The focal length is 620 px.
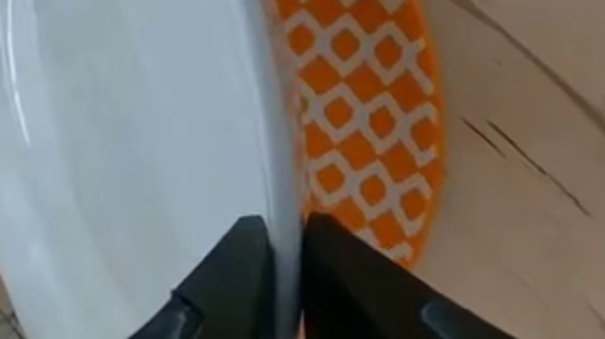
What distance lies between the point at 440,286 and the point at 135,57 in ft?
0.433

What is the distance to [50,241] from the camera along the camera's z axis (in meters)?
0.209

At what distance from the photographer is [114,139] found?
18.1 cm

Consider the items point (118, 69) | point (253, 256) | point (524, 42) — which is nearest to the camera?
point (253, 256)

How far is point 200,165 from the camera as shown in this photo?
0.153 meters

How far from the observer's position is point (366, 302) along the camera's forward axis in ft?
0.246

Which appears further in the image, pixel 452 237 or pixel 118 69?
pixel 452 237

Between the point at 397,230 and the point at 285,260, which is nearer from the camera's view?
the point at 285,260

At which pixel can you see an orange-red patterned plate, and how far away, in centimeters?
[363,17], 20.3 centimeters

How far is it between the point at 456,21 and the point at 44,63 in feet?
0.453

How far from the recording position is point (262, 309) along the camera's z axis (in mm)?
80

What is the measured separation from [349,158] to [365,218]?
0.021 meters

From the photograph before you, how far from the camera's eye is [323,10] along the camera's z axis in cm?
21.1

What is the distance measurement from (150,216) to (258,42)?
96 mm

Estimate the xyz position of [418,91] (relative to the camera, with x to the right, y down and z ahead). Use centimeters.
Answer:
(3.5, -2.4, 19.8)

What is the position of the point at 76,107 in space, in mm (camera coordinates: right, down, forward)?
(-73, -20, 192)

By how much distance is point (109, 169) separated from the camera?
0.606 feet

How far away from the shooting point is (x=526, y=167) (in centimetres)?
20.9
